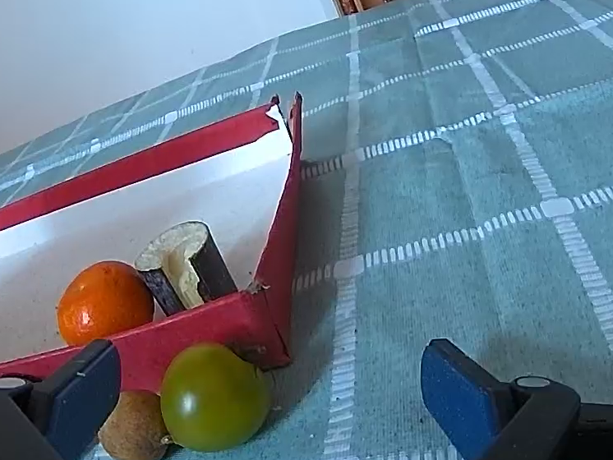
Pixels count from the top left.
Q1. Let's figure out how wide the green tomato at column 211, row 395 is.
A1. About 33 mm.

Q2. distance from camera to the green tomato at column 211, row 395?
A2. About 175 mm.

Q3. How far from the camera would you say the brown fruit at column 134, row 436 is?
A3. About 186 mm.

